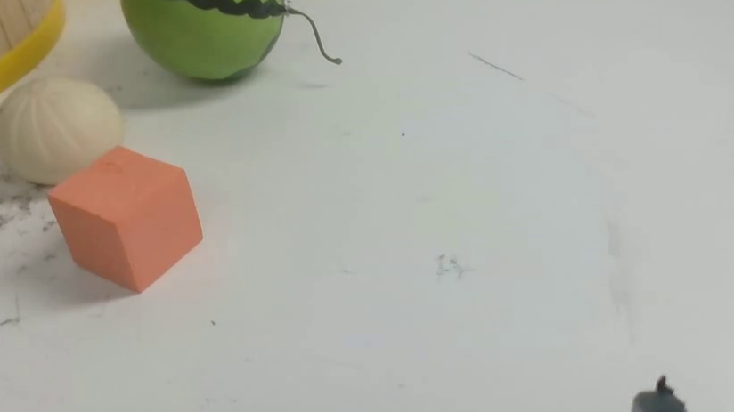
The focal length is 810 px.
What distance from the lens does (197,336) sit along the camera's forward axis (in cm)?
28.7

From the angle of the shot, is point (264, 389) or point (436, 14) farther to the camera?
point (436, 14)

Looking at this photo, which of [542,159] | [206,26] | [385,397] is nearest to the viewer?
[385,397]

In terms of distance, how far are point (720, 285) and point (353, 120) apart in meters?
0.18

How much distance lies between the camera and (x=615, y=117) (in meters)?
0.37

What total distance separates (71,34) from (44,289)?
20.9 cm

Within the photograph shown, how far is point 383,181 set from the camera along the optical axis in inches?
13.61

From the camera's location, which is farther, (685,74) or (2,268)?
(685,74)

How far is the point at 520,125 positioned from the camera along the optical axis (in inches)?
14.53

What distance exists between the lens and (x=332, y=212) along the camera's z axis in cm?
33.3

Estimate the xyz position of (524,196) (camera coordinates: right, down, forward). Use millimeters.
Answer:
(65, -4, 330)

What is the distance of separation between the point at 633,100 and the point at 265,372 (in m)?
0.22

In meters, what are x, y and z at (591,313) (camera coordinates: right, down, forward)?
(0.079, 0.038, 0.277)

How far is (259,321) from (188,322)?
2.6 cm

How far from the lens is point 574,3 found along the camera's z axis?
1.498ft

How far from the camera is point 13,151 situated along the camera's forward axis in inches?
13.71

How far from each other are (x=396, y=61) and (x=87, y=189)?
18.1cm

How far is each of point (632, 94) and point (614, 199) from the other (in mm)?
82

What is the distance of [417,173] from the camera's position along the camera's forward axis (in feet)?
1.14

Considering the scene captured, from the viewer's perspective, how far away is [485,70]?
409mm

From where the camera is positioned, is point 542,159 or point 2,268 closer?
point 2,268

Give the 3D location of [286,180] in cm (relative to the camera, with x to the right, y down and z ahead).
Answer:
(-3.4, -1.1, 35.3)

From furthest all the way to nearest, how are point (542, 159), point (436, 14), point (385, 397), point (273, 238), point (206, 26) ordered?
1. point (436, 14)
2. point (206, 26)
3. point (542, 159)
4. point (273, 238)
5. point (385, 397)
